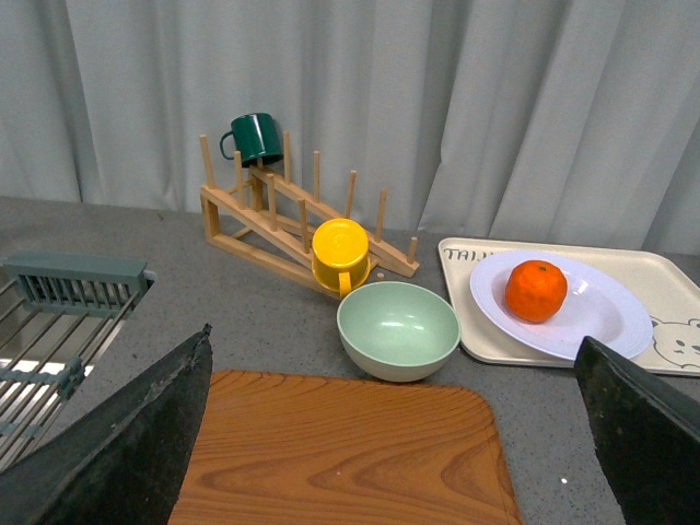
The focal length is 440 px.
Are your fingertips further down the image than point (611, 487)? no
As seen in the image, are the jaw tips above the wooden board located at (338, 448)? yes
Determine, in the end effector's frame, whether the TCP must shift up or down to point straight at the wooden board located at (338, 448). down
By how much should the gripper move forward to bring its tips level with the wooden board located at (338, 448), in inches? 7.2 in
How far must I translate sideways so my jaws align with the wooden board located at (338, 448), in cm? 2.0 cm to the left
